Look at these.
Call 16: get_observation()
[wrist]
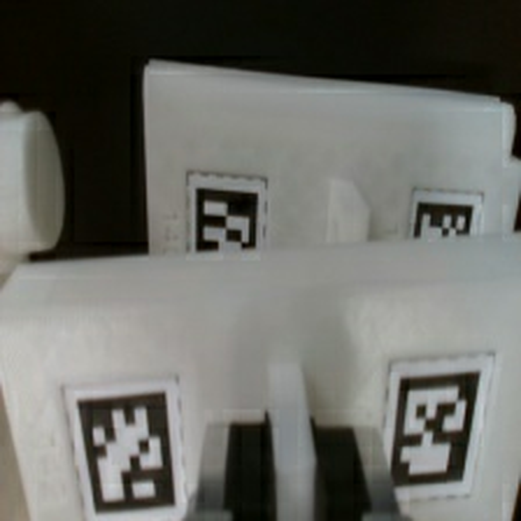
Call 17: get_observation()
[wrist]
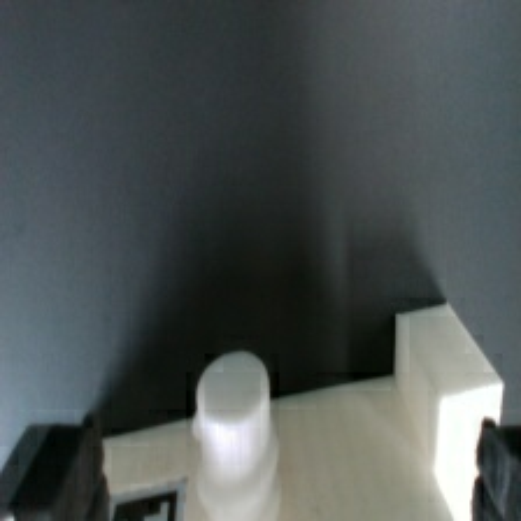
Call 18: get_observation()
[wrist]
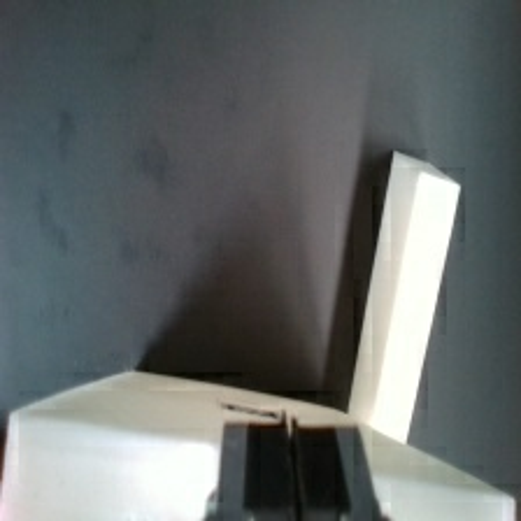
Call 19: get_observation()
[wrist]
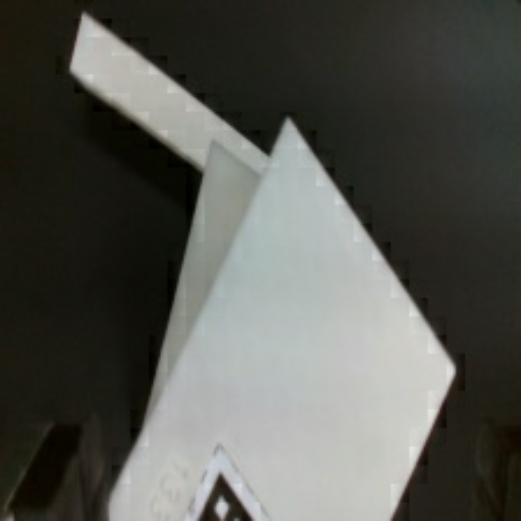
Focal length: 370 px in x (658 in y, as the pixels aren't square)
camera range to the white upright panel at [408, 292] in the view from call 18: 7.1 inches
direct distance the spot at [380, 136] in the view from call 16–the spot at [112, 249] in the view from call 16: 3.7 inches
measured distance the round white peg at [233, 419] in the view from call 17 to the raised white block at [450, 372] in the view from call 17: 2.7 inches
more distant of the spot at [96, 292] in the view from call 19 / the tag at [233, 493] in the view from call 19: the spot at [96, 292] in the view from call 19
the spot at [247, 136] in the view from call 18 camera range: 7.5 inches
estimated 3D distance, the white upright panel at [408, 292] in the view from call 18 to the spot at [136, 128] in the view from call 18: 5.6 inches
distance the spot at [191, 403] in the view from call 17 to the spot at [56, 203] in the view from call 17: 2.3 inches
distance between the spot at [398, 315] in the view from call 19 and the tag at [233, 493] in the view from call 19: 2.0 inches
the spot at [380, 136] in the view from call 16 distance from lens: 4.7 inches
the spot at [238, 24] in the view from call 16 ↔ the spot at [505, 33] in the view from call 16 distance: 3.6 inches
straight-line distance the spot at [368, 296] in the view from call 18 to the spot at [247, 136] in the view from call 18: 3.4 inches
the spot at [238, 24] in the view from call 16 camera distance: 4.7 inches
